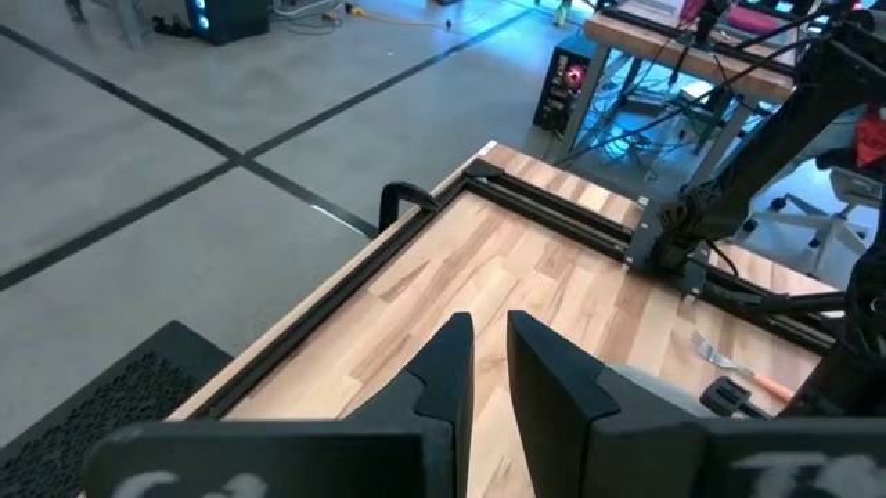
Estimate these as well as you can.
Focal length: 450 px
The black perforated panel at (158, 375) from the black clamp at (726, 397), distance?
approx 88 centimeters
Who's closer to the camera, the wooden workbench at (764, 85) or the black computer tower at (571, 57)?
The wooden workbench is the nearer one.
